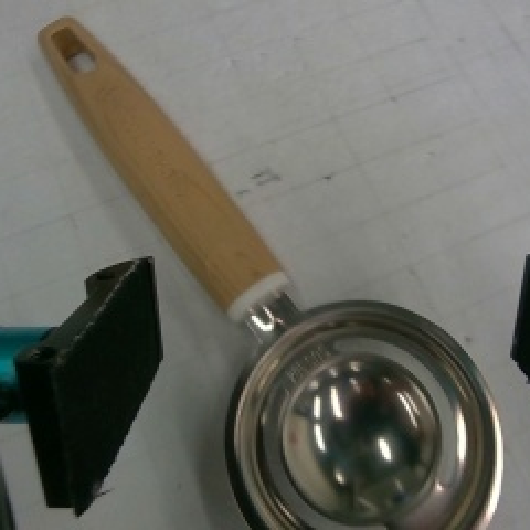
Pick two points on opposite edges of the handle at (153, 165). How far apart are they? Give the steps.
True size ~ 2.1 cm
Opposite edges: (129, 184), (185, 142)
Size in the image = sqrt((185 - 129)**2 + (184 - 142)**2) = 70 px
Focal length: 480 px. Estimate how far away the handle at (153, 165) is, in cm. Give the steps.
Depth = focal length * true size / size in the image = 480 * 2.1 / 70 = 14.4 cm
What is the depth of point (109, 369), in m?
0.079
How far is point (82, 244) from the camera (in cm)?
15.2
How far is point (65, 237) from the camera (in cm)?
15.2
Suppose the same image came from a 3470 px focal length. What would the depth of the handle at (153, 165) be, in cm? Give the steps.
Depth = focal length * true size / size in the image = 3470 * 2.1 / 70 = 104.1 cm
